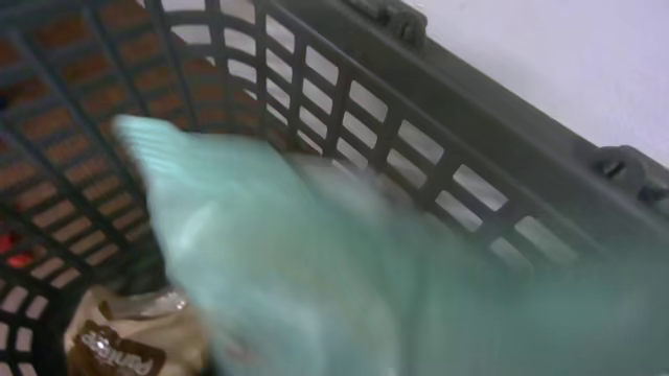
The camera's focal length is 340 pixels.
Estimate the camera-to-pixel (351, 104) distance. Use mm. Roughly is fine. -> approximately 187 mm
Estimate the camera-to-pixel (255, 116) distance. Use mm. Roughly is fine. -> approximately 268 mm
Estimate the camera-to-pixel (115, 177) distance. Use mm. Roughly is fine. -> approximately 261 mm
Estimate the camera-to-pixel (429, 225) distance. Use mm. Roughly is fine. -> approximately 198 mm
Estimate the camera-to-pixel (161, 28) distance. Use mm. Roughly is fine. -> approximately 211 mm
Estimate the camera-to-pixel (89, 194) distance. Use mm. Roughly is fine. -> approximately 255 mm
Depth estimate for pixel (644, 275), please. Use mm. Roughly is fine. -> approximately 123 mm
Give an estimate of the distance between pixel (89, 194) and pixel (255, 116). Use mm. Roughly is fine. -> approximately 139 mm
